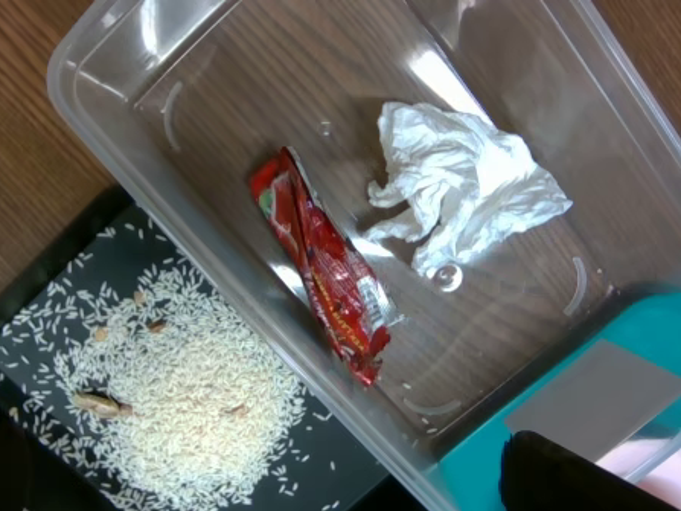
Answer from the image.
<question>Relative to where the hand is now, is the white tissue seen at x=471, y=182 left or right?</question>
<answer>right</answer>
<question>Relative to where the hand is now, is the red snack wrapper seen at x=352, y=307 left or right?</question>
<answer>right</answer>
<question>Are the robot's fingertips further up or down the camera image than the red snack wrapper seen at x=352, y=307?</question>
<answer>down</answer>
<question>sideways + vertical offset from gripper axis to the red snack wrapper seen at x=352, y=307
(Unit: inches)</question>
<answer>1.9 right / 2.7 down</answer>
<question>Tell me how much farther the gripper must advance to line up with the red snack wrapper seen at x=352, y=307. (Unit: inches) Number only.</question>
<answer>6.9</answer>
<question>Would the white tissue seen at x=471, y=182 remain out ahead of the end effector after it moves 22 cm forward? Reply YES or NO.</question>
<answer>NO</answer>
